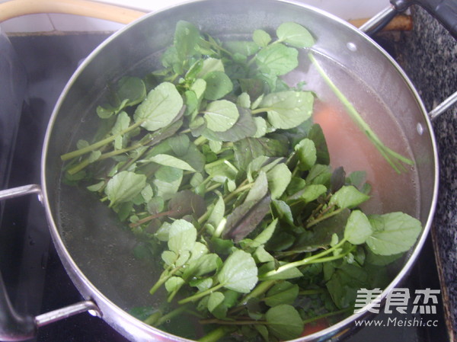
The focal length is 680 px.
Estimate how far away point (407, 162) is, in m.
0.457
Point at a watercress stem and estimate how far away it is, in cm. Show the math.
Pixel: (361, 121)
Opposite edges: (308, 54), (404, 168)
Size in pixels = √((404 - 308)² + (168 - 54)²) = 149 px
True size ≈ 10.5 cm
Distance from the camera = focal length × true size / size in pixels = 680 × 10.5 / 149 = 47.9 cm
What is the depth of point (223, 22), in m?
0.472
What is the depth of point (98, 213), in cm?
43.6
